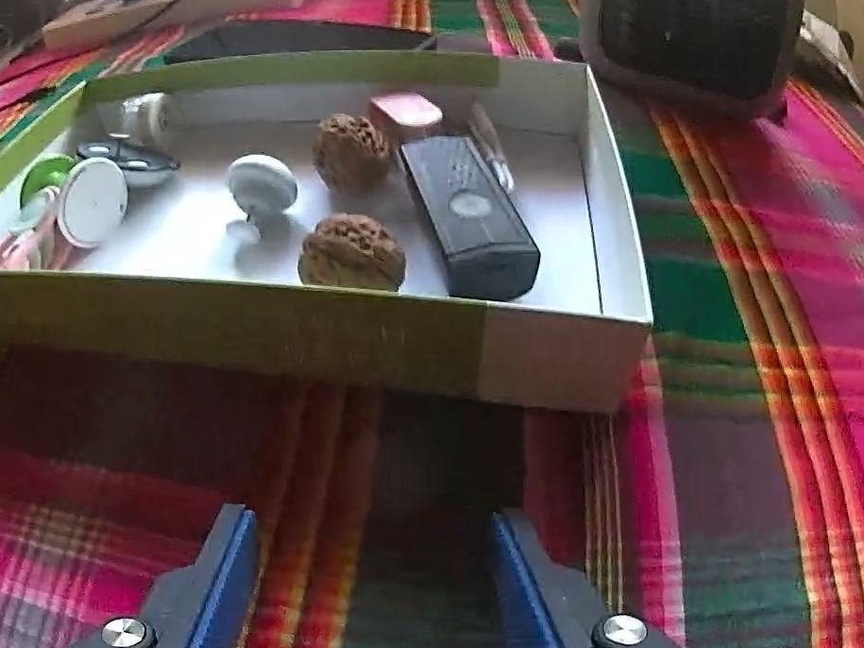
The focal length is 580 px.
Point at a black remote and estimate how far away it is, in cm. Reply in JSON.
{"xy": [489, 253], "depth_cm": 15.3}
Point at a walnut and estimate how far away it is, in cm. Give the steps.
Pixel: (347, 249)
Edge pixels: (302, 247), (404, 255)
Size in the image = √((404 − 302)² + (255 − 247)²) = 102 px
Actual size ≈ 2.9 cm
Depth = focal length × actual size / size in the image = 580 × 2.9 / 102 = 16.5 cm
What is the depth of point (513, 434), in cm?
14.5
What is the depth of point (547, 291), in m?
0.173
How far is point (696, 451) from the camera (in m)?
0.137
